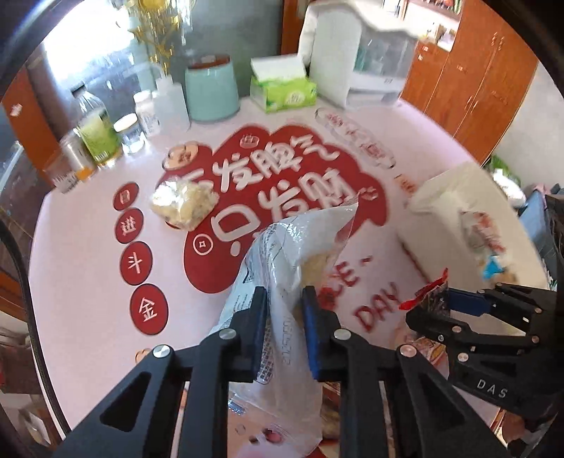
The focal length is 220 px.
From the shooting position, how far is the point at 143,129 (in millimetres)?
342

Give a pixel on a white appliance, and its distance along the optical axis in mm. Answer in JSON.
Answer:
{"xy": [352, 63], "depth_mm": 322}

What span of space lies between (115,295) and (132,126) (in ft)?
1.069

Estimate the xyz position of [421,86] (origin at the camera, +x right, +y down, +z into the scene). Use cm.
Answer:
(123.2, -132.7, 123.3)

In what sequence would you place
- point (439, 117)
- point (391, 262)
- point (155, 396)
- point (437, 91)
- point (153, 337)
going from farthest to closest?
point (439, 117)
point (437, 91)
point (391, 262)
point (153, 337)
point (155, 396)

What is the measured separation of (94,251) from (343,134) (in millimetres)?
492

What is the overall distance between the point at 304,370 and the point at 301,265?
0.061 meters

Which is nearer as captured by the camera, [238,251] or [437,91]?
[238,251]

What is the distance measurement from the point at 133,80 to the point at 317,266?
1.624 feet

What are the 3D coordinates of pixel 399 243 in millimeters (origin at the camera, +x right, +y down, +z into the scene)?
(166, 6, 272)

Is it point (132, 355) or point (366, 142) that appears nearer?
point (132, 355)

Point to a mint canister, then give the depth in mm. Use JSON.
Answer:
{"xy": [211, 92], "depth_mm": 330}

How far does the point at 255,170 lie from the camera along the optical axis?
0.321m

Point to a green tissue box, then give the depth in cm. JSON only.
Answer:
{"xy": [282, 92], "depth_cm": 37.8}

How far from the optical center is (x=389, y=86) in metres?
0.392

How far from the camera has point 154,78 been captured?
1.016ft

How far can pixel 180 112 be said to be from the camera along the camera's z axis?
34.7 cm

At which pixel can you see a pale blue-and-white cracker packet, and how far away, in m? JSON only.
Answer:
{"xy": [292, 247], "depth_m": 0.132}

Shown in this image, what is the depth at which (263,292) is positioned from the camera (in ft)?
0.366

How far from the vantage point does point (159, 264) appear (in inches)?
9.39

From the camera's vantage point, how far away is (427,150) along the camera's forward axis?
0.404 m
